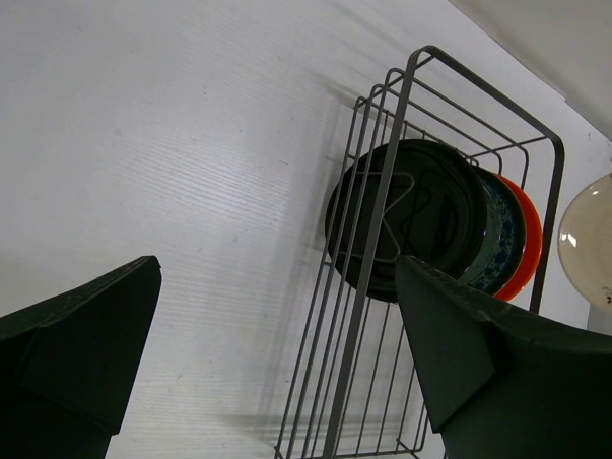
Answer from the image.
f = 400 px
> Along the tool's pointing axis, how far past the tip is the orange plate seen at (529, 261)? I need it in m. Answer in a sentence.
Looking down the gripper's axis, the fingertips are behind the orange plate seen at (529, 261) by 0.112 meters.
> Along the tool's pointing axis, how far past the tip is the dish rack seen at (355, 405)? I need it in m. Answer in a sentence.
Looking down the gripper's axis, the fingertips are behind the dish rack seen at (355, 405) by 0.037 meters.
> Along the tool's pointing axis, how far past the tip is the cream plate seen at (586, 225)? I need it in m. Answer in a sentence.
Looking down the gripper's axis, the fingertips are behind the cream plate seen at (586, 225) by 0.150 meters.
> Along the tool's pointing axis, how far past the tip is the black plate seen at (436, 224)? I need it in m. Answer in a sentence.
Looking down the gripper's axis, the fingertips are behind the black plate seen at (436, 224) by 0.130 meters.
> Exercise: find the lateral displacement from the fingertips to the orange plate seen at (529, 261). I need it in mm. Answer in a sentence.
In the left-right direction, the orange plate seen at (529, 261) is displaced from the claw by 221 millimeters right.
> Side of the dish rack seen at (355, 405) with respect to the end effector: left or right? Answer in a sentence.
The dish rack seen at (355, 405) lies to the gripper's right.
